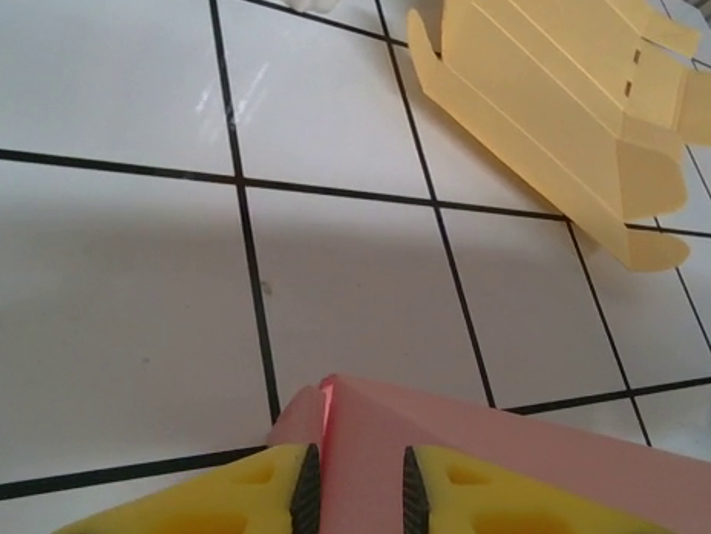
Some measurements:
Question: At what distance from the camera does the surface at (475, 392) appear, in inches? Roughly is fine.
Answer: Approximately 10 inches

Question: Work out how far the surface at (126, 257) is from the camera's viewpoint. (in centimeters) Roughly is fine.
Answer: Approximately 20 centimeters

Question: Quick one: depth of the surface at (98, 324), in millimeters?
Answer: Approximately 182 millimeters

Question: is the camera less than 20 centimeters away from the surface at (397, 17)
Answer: No

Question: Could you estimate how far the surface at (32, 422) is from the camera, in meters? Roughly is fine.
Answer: Approximately 0.16 meters

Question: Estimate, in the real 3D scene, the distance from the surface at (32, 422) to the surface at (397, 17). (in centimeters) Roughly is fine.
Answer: Approximately 27 centimeters

